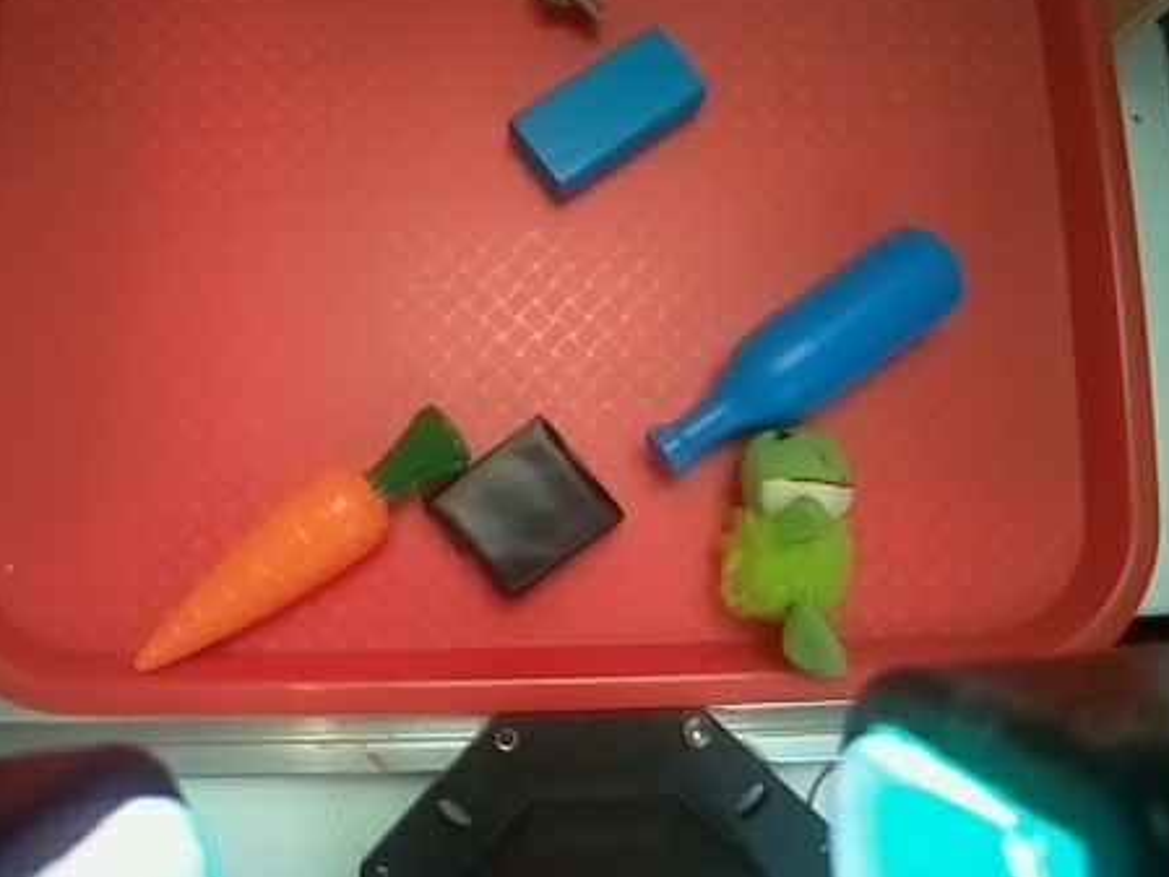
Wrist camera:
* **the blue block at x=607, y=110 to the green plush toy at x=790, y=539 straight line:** 5.9 inches
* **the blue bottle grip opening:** 1.3 inches
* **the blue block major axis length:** 2.5 inches
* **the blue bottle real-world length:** 4.4 inches
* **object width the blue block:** 1.3 inches
